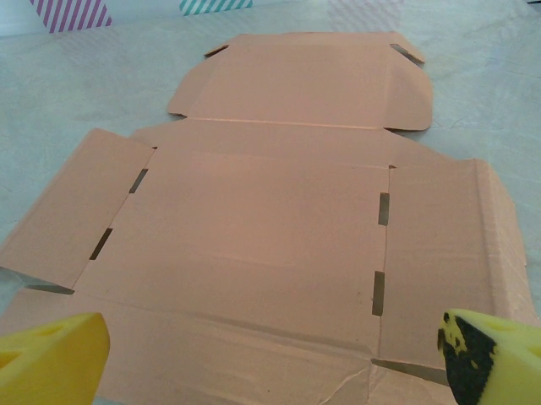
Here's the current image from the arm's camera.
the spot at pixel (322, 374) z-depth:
5.2 inches
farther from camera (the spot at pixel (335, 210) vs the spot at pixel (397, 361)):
the spot at pixel (335, 210)
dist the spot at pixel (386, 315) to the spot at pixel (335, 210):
2.2 inches
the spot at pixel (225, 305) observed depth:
6.0 inches
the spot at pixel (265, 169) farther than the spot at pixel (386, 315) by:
2.4 inches
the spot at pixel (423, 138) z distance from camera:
8.8 inches
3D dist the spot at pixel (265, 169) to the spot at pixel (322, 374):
4.4 inches
